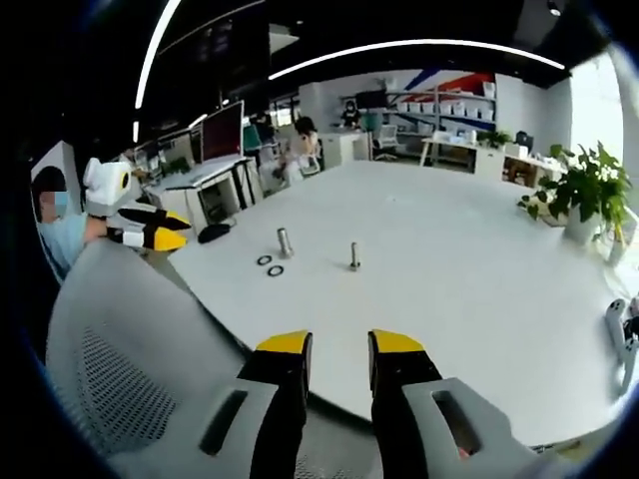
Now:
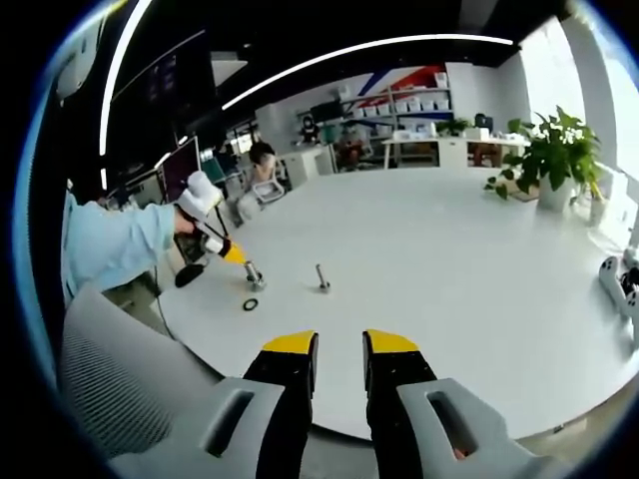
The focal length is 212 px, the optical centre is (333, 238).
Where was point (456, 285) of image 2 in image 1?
[477, 290]
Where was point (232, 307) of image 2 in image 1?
[255, 271]
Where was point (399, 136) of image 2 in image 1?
[439, 137]
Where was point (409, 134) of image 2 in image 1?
[450, 137]
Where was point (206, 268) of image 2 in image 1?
[232, 229]
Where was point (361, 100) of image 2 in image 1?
[407, 94]
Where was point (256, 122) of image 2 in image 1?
[297, 98]
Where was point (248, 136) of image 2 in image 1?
[287, 110]
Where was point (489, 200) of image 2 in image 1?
[520, 217]
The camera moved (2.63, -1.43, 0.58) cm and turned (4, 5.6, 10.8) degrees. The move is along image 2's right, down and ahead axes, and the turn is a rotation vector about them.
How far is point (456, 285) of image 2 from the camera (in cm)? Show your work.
Same point in image 1: (477, 290)
Lens distortion: too large to triangulate
Depth by eye ≈ 31.8 cm
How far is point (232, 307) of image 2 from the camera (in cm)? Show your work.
Same point in image 1: (255, 271)
Lens distortion: too large to triangulate
Depth by eye ≈ 38.9 cm
